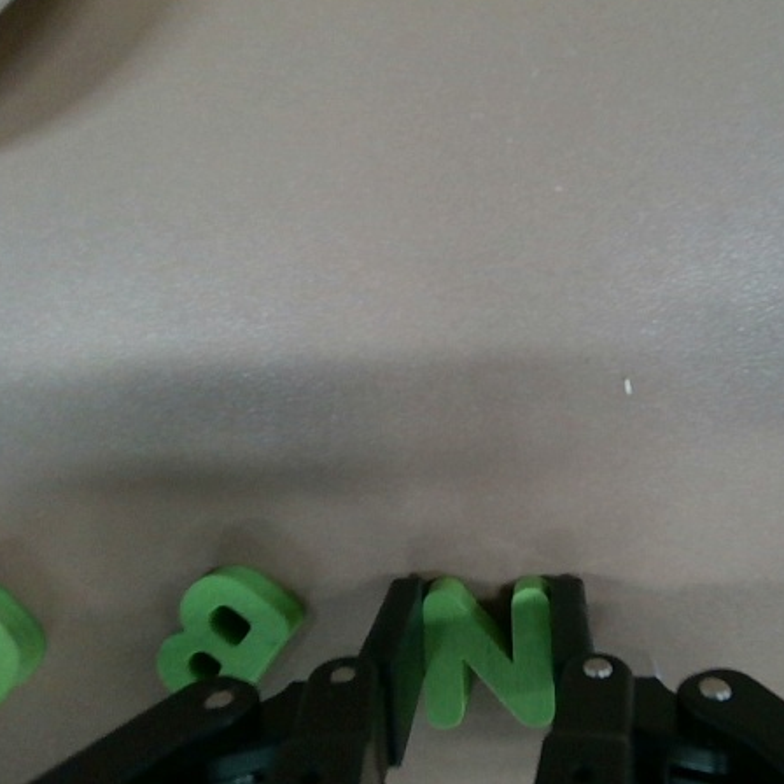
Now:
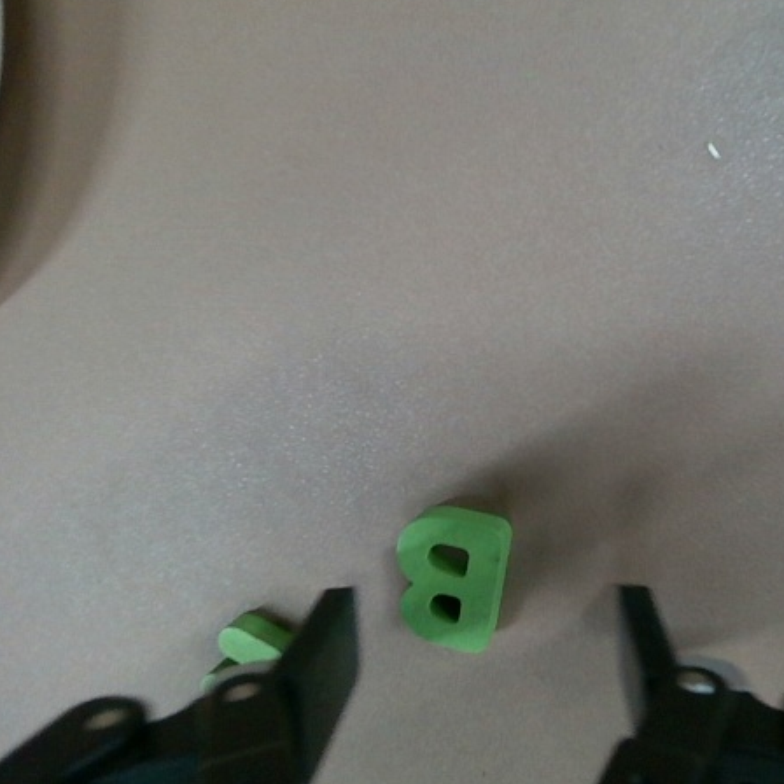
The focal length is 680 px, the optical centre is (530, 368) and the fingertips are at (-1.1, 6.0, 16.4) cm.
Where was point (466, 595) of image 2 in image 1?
[228, 664]
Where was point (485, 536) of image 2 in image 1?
[273, 619]
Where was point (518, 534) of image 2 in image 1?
[303, 631]
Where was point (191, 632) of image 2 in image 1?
out of view
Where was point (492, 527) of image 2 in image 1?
[283, 615]
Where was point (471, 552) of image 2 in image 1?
[253, 627]
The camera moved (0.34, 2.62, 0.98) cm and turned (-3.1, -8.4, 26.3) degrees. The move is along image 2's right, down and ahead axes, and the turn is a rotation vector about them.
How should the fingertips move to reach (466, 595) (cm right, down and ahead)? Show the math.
Same point in image 1: (228, 664)
Lens distortion: small
With the camera's turn undone = (228, 664) rotated by (3.1, 8.4, -26.3) degrees = (485, 687)
Parallax in y = 687 - 595 = 92 px
Pixels from centre = 687 - 368 = 319 px
Depth = (focal length * move down - pixels from centre * move ahead) / parallax = (680 * 2.62 - 319 * 0.98) / 92 = (1781.6 - 312.62) / 92 = 1468.98 / 92 = 16.0 cm
Right of the camera = (x - centre x) * depth / focal length = (466 - 530) * 16.0 / 680 = -1.5 cm
Down from the camera = (y - centre y) * depth / focal length = (595 - 368) * 16.0 / 680 = 5.3 cm
Offset = (right, down, depth) - fingertips = (-1.5, 5.3, 16.0) - (-1.1, 6.0, 16.4) = (-0.4, -0.7, -0.4) cm
Is that point where the fingertips would close? yes
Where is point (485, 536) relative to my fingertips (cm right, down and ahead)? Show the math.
Same point in image 1: (273, 619)
Lens distortion: small
With the camera's turn undone = (273, 619) rotated by (3.1, 8.4, -26.3) degrees = (503, 633)
Parallax in y = 633 - 536 = 97 px
Pixels from centre = 633 - 368 = 265 px
Depth = (focal length * move down - pixels from centre * move ahead) / parallax = (680 * 2.62 - 265 * 0.98) / 97 = (1781.6 - 259.7) / 97 = 1521.9 / 97 = 15.7 cm
Right of the camera = (x - centre x) * depth / focal length = (485 - 530) * 15.7 / 680 = -1.0 cm
Down from the camera = (y - centre y) * depth / focal length = (536 - 368) * 15.7 / 680 = 3.9 cm
Offset = (right, down, depth) - fingertips = (-1.0, 3.9, 15.7) - (-1.1, 6.0, 16.4) = (0.1, -2.1, -0.7) cm
Is that point where the fingertips would close? no
